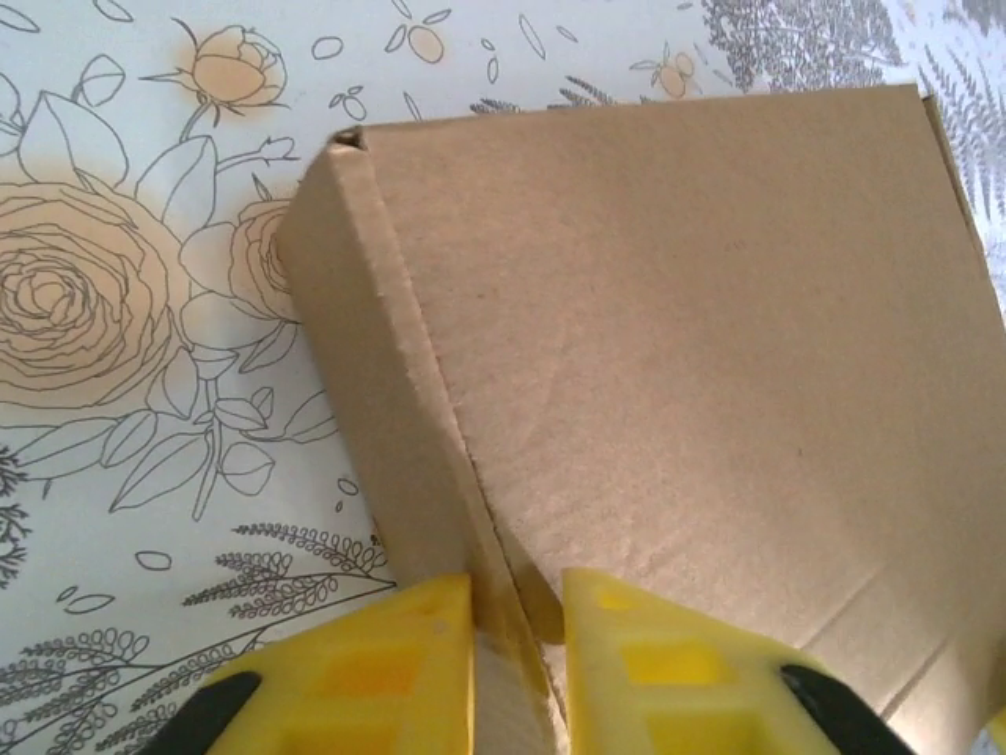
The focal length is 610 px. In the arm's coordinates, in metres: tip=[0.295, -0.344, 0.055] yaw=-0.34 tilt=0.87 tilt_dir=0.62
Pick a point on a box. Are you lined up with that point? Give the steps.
Box: at (676, 348)
Where the gripper would land if lowered straight down: (515, 601)
Offset right in the picture ≈ 0.040 m
Offset up in the picture ≈ 0.047 m
Picture right, in the arm's axes = (cos(yaw), sin(yaw)) = (cos(-0.34), sin(-0.34)) = (0.943, -0.333)
Picture up, in the arm's axes = (-sin(yaw), cos(yaw)) = (0.333, 0.943)
Move = offset right * picture right + offset up * picture up = 0.040 * (0.943, -0.333) + 0.047 * (0.333, 0.943) = (0.053, 0.031) m
Goal = tip + move = (0.295, -0.344) + (0.053, 0.031) = (0.348, -0.313) m
Length of the move = sqrt(0.053^2 + 0.031^2) = 0.061 m
Lined up (within 0.02 m)? 0.061 >= 0.02, so no
